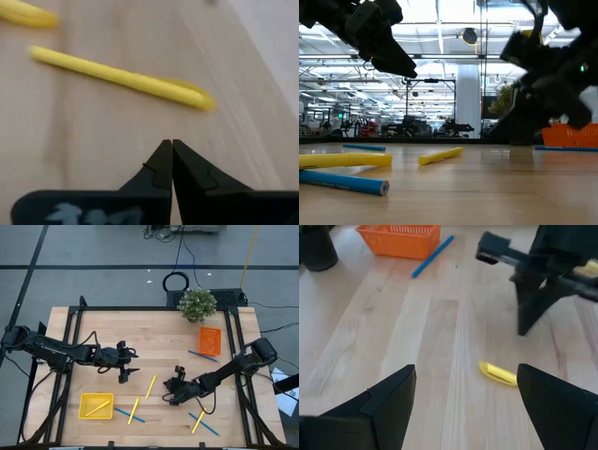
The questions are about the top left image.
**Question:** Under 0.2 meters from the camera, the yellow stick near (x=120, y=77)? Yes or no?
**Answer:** yes

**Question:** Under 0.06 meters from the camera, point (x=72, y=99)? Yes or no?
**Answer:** no

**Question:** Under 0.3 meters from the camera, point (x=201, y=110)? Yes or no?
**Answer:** yes

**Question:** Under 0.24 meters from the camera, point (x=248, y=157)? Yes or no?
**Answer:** yes

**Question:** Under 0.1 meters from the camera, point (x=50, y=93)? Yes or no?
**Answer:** no

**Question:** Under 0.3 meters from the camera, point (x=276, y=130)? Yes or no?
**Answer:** yes

